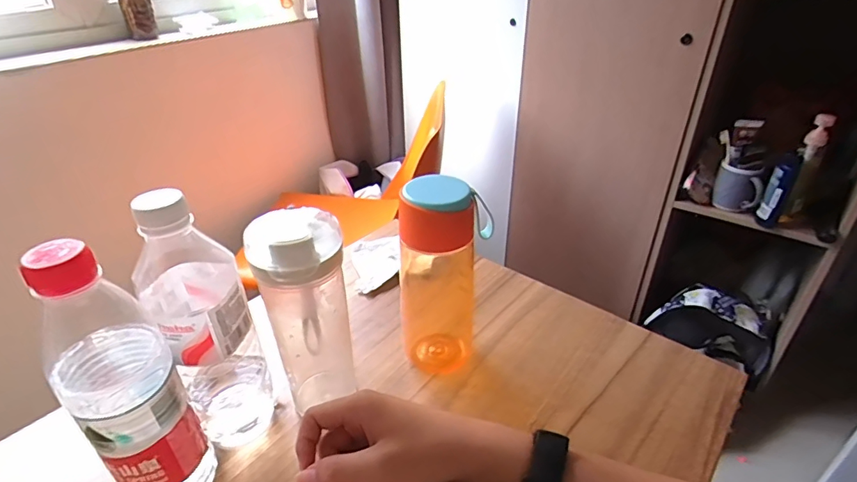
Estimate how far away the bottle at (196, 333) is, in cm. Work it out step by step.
Endpoints: (138, 194), (261, 434)
Physical size ≈ 21.0 cm
Size in pixels = √((261 - 138)² + (434 - 194)²) = 270 px
Focal length ≈ 470 px
Distance from the camera = focal length × physical size / size in pixels = 470 × 21.0 / 270 = 36.6 cm
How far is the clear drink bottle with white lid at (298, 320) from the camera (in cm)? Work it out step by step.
Endpoints: (281, 208), (343, 397)
Physical size ≈ 16.6 cm
Size in pixels = √((343 - 281)² + (397 - 208)²) = 199 px
Distance from the camera = focal length × physical size / size in pixels = 470 × 16.6 / 199 = 39.2 cm
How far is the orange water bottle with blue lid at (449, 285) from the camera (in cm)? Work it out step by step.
Endpoints: (446, 175), (446, 372)
Physical size ≈ 18.4 cm
Size in pixels = 372 - 175 = 197 px
Distance from the camera = focal length × physical size / size in pixels = 470 × 18.4 / 197 = 43.9 cm
